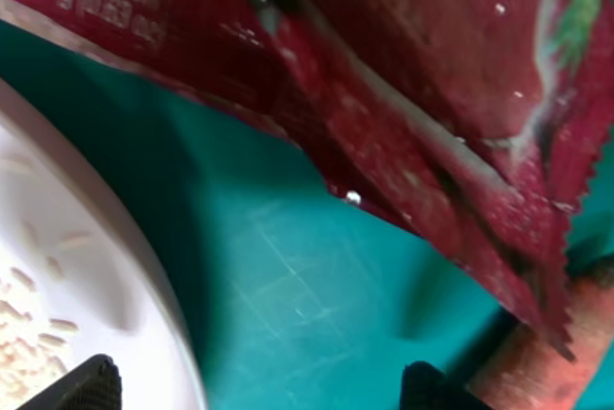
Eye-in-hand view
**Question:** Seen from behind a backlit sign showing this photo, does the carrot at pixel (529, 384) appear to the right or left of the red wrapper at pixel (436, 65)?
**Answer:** Left

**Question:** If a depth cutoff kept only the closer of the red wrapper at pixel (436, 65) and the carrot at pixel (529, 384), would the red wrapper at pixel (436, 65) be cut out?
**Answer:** No

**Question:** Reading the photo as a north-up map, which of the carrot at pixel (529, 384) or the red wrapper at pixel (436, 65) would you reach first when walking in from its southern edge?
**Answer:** The carrot

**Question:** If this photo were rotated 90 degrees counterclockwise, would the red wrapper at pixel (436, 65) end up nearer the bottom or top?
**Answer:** Top

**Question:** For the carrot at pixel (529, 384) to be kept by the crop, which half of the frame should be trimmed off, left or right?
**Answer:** Left

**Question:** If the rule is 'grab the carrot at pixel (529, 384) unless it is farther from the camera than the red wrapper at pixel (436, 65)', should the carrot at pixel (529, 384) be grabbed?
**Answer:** No

